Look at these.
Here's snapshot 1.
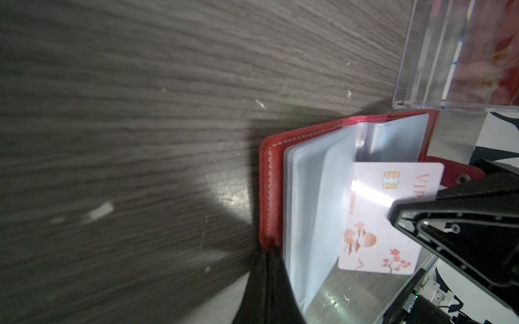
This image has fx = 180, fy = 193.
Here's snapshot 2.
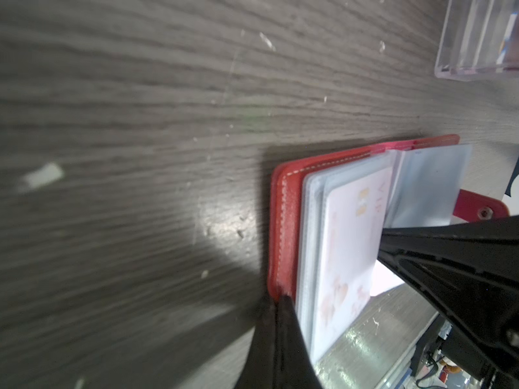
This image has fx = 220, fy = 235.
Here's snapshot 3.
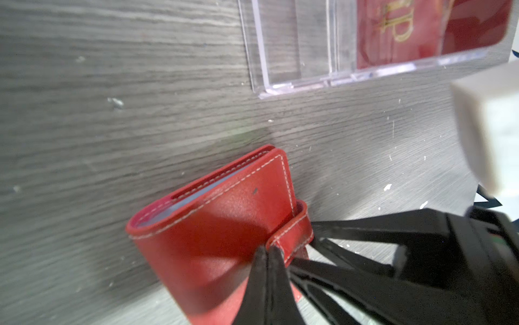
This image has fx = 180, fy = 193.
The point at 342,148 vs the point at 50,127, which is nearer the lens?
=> the point at 50,127
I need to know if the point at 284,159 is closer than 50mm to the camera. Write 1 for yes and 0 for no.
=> 0
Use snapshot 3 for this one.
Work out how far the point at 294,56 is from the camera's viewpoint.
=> approx. 103mm
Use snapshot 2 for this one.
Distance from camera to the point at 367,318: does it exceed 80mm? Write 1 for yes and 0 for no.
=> 1
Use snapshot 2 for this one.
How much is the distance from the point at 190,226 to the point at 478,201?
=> approx. 180mm
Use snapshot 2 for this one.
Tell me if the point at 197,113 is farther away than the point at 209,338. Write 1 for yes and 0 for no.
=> 0
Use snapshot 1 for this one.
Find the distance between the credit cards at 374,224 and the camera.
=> approx. 122mm
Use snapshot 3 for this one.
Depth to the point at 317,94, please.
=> approx. 118mm
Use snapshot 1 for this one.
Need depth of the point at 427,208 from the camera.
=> approx. 108mm
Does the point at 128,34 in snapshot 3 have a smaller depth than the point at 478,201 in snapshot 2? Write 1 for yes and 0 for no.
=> 1
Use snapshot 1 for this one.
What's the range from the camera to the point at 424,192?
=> approx. 113mm
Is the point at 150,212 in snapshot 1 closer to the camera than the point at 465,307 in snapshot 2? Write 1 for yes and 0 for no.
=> 1
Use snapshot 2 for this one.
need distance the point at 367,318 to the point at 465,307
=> approx. 83mm
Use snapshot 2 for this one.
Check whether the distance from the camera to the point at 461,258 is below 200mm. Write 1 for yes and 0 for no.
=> 1
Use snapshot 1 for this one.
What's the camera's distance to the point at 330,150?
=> approx. 91mm
